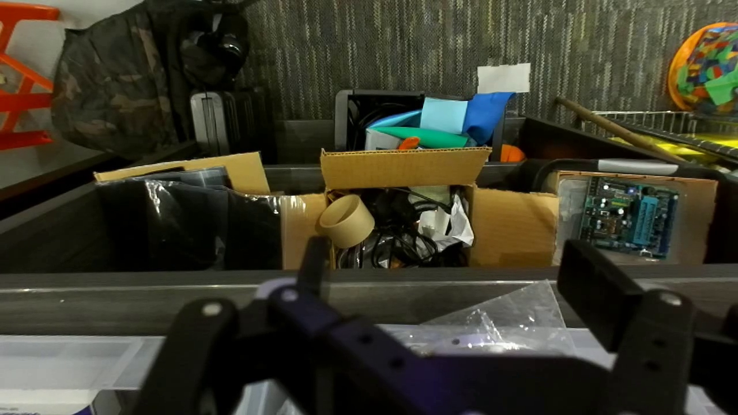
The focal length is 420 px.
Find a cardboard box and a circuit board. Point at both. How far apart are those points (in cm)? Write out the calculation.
Cardboard box: pixel (514, 217), depth: about 57.7 cm
Circuit board: pixel (629, 215), depth: about 58.6 cm
Gap across the image: about 16.3 cm
Depth gap = 58.6 - 57.7 = 0.9 cm
Straight-line distance = sqrt(gap across the image^2 + depth gap^2) = sqrt(16.3^2 + 0.9^2) = 16.3 cm
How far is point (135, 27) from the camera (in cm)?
85.6
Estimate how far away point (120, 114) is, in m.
0.879
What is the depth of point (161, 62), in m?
0.894
